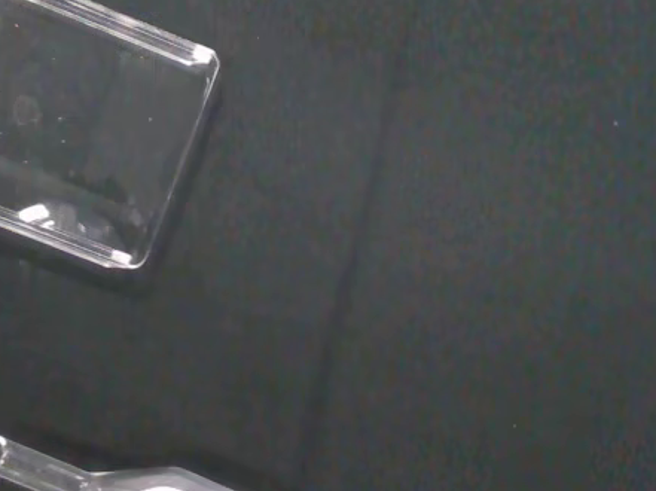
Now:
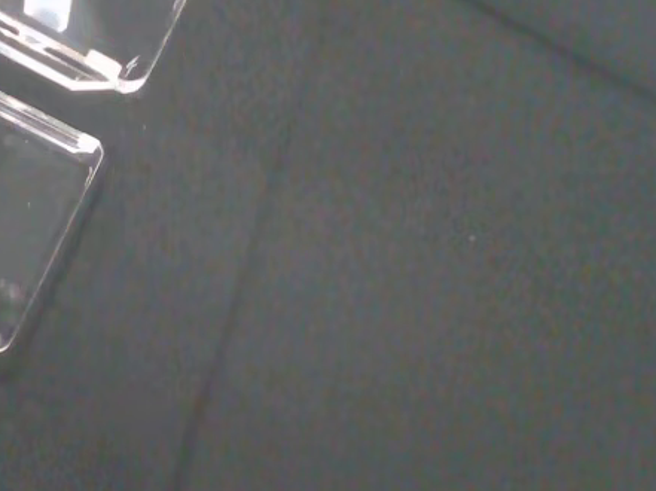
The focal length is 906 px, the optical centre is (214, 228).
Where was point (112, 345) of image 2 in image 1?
[244, 258]
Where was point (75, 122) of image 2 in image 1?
[188, 34]
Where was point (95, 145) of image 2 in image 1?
[211, 55]
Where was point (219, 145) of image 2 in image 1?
[336, 47]
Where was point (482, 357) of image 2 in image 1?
[634, 249]
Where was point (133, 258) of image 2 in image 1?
[257, 169]
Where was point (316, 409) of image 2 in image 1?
[458, 312]
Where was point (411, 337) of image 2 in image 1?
[555, 232]
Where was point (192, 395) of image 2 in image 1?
[329, 303]
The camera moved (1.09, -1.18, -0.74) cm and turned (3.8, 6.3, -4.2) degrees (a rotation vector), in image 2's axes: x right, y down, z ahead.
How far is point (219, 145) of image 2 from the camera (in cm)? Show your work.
Match in image 1: (336, 47)
Lens distortion: small
Corrected for the turn = (336, 47) rotated by (-3.8, -6.3, 4.2) degrees = (245, 116)
Parallax in y = 116 - 145 = -29 px
Pixels from centre = 116 - 228 = -112 px
Depth = (focal length · move down - pixels from centre · move ahead) / parallax = (906 · (-1.18) - (-112) · (-0.74)) / (-29) = (-1069.08 - 82.88) / (-29) = -1151.96 / (-29) = 39.7 cm
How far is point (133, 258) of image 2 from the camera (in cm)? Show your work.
Match in image 1: (257, 169)
Lens distortion: small
Corrected for the turn = (257, 169) rotated by (-3.8, -6.3, 4.2) degrees = (159, 229)
Parallax in y = 229 - 258 = -29 px
Pixels from centre = 229 - 228 = 1 px
Depth = (focal length · move down - pixels from centre · move ahead) / parallax = (906 · (-1.18) - 1 · (-0.74)) / (-29) = (-1069.08 - (-0.74)) / (-29) = -1068.34 / (-29) = 36.8 cm
